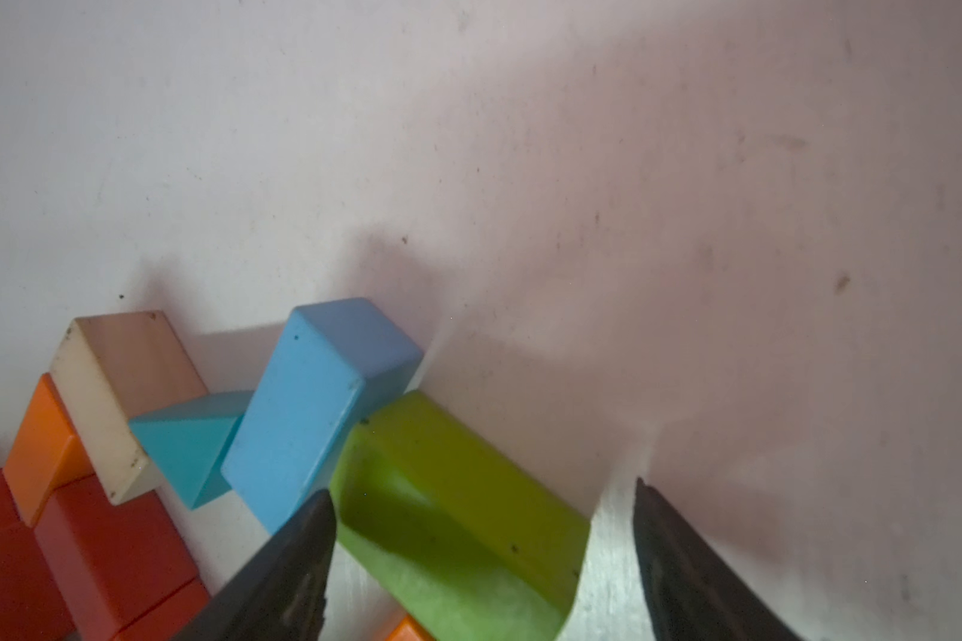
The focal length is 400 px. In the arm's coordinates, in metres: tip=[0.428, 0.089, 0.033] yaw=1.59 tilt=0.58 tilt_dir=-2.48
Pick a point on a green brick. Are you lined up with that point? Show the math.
Green brick: at (462, 521)
Going straight down, the gripper lands at: (492, 511)
Offset right in the image ≈ -0.004 m
Offset up in the image ≈ 0.000 m
Image right, in the arm's axes = (cos(yaw), sin(yaw)) = (cos(1.59), sin(1.59)) = (-0.019, 1.000)
Image up, in the arm's axes = (-sin(yaw), cos(yaw)) = (-1.000, -0.019)
Move = offset right × image right + offset up × image up = -0.004 × (-0.019, 1.000) + 0.000 × (-1.000, -0.019) = (0.000, -0.004) m
New position = tip + move = (0.428, 0.089) + (0.000, -0.004) = (0.428, 0.085) m
Distance to move = √(0.000² + (-0.004)²) = 0.004 m
Lined up (within 0.02 m)? 0.004 < 0.02, so yes
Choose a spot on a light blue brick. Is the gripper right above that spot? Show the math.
Light blue brick: at (312, 413)
Going straight down, the gripper lands at: (492, 511)
Offset right in the image ≈ -0.048 m
Offset up in the image ≈ 0.018 m
Image right, in the arm's axes = (cos(yaw), sin(yaw)) = (cos(1.59), sin(1.59)) = (-0.019, 1.000)
Image up, in the arm's axes = (-sin(yaw), cos(yaw)) = (-1.000, -0.019)
Move = offset right × image right + offset up × image up = -0.048 × (-0.019, 1.000) + 0.018 × (-1.000, -0.019) = (-0.017, -0.048) m
New position = tip + move = (0.428, 0.089) + (-0.017, -0.048) = (0.411, 0.041) m
Distance to move = √((-0.017)² + (-0.048)²) = 0.051 m
Lined up (within 0.02 m)? 0.051 ≥ 0.02, so no
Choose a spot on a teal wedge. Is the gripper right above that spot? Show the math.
Teal wedge: at (189, 445)
Going straight down, the gripper lands at: (492, 511)
Offset right in the image ≈ -0.098 m
Offset up in the image ≈ 0.003 m
Image right, in the arm's axes = (cos(yaw), sin(yaw)) = (cos(1.59), sin(1.59)) = (-0.019, 1.000)
Image up, in the arm's axes = (-sin(yaw), cos(yaw)) = (-1.000, -0.019)
Move = offset right × image right + offset up × image up = -0.098 × (-0.019, 1.000) + 0.003 × (-1.000, -0.019) = (-0.001, -0.098) m
New position = tip + move = (0.428, 0.089) + (-0.001, -0.098) = (0.427, -0.009) m
Distance to move = √((-0.001)² + (-0.098)²) = 0.098 m
Lined up (within 0.02 m)? 0.098 ≥ 0.02, so no
